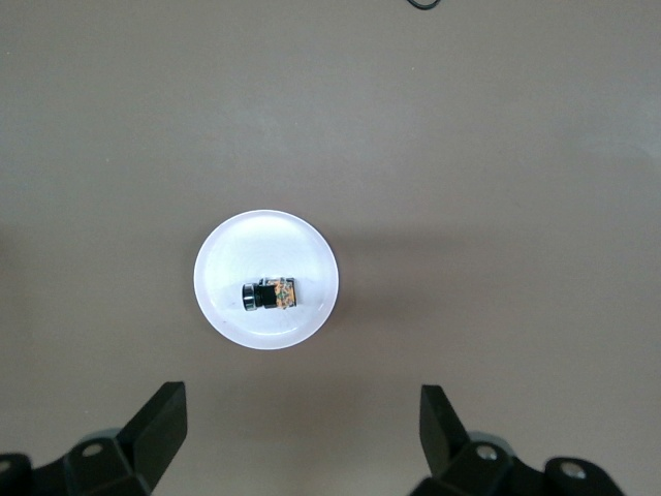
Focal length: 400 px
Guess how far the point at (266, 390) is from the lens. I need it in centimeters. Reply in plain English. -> The estimated depth of the point at (266, 390) from the camera is 55.7 centimeters.
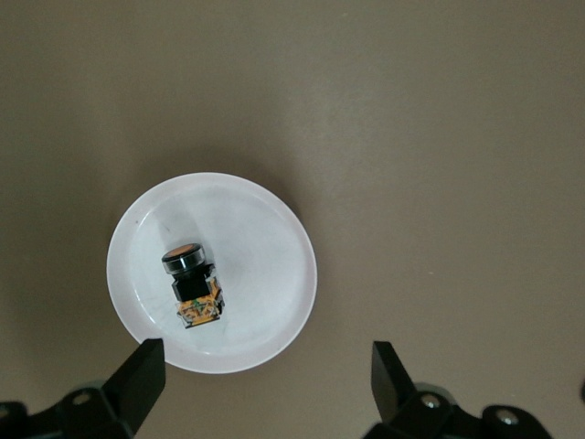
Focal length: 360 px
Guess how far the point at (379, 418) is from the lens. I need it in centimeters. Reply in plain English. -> The estimated depth of the point at (379, 418) from the camera is 35.7 centimeters.
